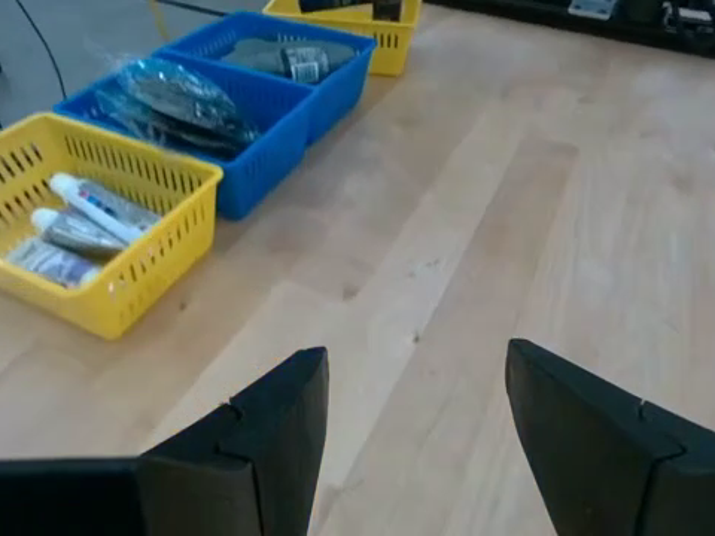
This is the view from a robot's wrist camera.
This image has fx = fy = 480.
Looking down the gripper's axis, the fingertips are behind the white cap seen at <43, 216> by 0.203 m.
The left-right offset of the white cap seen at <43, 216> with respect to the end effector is 0.220 m left.
